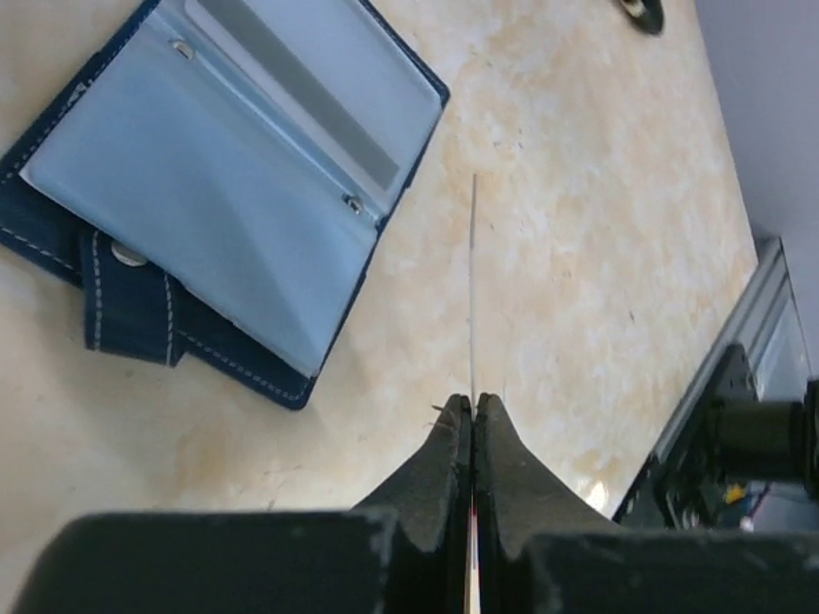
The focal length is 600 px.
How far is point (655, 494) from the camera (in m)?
0.392
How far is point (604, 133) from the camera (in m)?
0.385
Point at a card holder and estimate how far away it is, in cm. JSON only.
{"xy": [166, 192], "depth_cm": 16.2}
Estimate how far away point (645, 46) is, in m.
0.446
